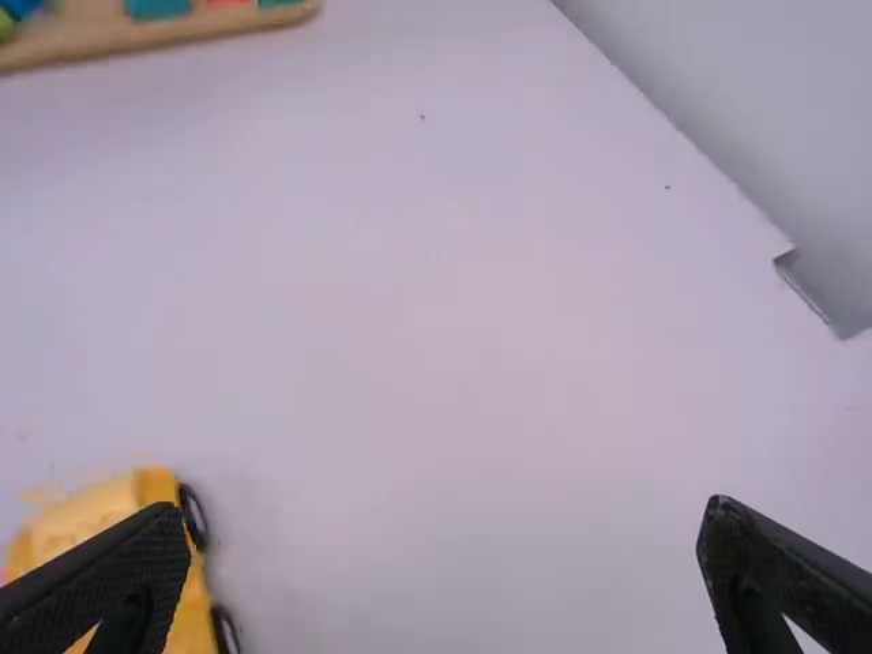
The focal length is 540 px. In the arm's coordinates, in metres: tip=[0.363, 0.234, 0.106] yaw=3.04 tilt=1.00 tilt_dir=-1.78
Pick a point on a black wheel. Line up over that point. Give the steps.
Black wheel: pixel (192, 510)
Where the gripper would land: (385, 599)
Error right in the picture ≈ -0.076 m
Error up in the picture ≈ 0.028 m
Picture right, in the arm's axes = (cos(yaw), sin(yaw)) = (cos(3.04), sin(3.04)) = (-0.995, 0.101)
Picture up, in the arm's axes = (-sin(yaw), cos(yaw)) = (-0.101, -0.995)
Move = error right * picture right + error up * picture up = -0.076 * (-0.995, 0.101) + 0.028 * (-0.101, -0.995) = (0.073, -0.036) m
Goal = tip + move = (0.363, 0.234) + (0.073, -0.036) = (0.436, 0.198) m
Distance to move = sqrt(0.073^2 + (-0.036)^2) = 0.081 m
Lined up before moving (within 0.02 m)? 0.081 >= 0.02, so no
